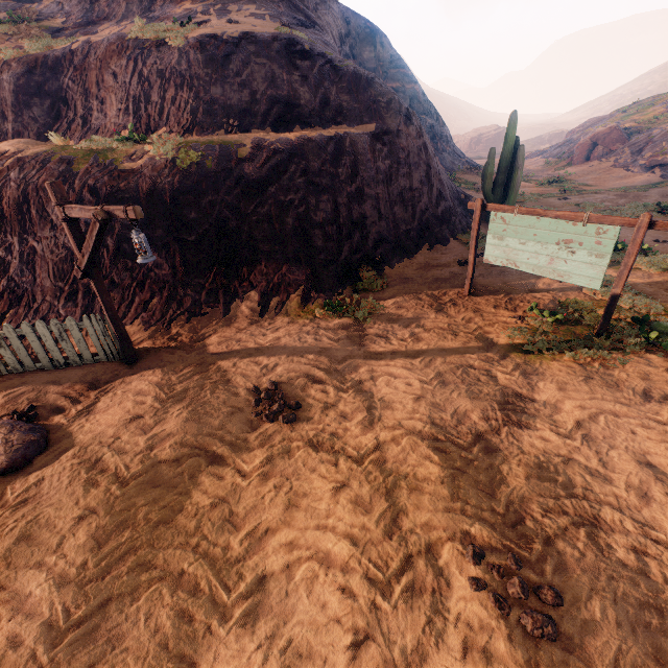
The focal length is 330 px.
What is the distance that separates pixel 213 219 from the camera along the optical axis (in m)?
8.10

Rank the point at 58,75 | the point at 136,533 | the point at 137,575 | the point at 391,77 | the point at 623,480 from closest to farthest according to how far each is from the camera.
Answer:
1. the point at 137,575
2. the point at 136,533
3. the point at 623,480
4. the point at 58,75
5. the point at 391,77

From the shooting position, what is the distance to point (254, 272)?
7.97 m

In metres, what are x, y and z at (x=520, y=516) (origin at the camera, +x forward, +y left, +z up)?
(3.53, -1.97, -1.92)

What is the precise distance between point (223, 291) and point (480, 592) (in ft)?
22.8

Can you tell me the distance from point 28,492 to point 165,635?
8.78 ft

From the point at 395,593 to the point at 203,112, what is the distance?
41.5 feet

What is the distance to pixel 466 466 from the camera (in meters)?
4.08

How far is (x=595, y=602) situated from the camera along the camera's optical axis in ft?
9.29

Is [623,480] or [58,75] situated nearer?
[623,480]

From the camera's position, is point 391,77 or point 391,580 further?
point 391,77

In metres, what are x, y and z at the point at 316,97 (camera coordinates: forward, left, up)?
(11.59, 0.60, 8.20)

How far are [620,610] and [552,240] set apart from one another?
5846mm

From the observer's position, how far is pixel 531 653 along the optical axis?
2.56m

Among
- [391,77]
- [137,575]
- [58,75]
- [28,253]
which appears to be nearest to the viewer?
[137,575]

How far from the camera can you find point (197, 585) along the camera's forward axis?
311 centimetres

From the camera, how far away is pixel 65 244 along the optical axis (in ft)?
24.8

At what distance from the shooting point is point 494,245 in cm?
748

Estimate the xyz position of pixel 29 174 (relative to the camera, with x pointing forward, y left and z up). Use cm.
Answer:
(784, 714, 373)

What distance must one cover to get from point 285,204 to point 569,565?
8514mm

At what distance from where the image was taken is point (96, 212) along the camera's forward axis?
4.36 m

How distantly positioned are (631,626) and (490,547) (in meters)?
1.09
